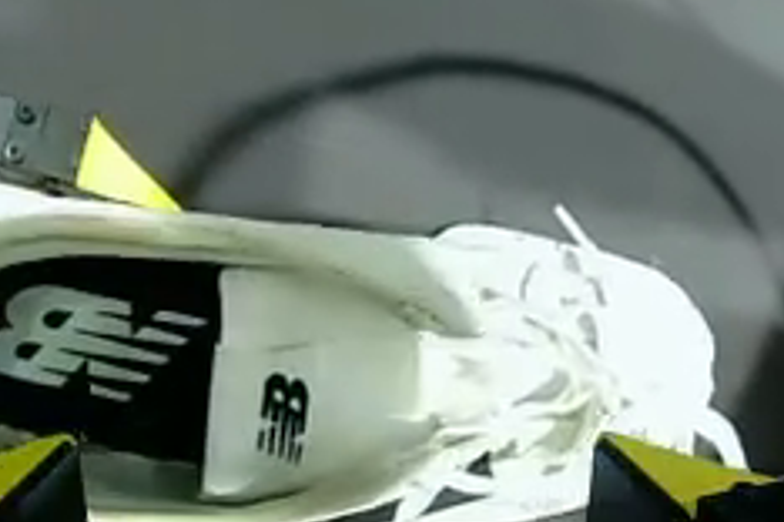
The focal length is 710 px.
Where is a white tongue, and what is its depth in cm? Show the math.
Pixel: (316, 379)
Edge pixels: (319, 479), (339, 283)
Size in pixels = sqrt((339 - 319)**2 + (479 - 283)**2) = 197 px
Physical size ~ 4.5 cm
Distance from the camera = focal length * physical size / size in pixels = 710 * 4.5 / 197 = 16.2 cm
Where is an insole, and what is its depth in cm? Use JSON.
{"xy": [95, 346], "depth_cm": 18.4}
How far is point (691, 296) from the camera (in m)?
0.310
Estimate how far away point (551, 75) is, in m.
0.295
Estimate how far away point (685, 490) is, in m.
0.089
